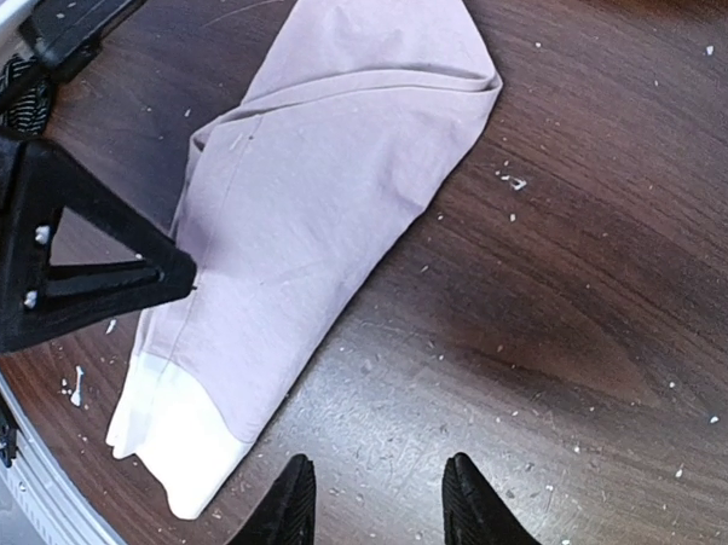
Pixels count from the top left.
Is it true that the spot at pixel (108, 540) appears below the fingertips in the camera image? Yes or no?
yes
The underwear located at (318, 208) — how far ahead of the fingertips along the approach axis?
roughly 3.3 inches
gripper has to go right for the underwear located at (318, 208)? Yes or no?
no
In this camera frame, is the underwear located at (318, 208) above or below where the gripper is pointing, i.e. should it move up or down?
up
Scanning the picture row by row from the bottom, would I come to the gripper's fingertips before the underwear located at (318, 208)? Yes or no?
yes
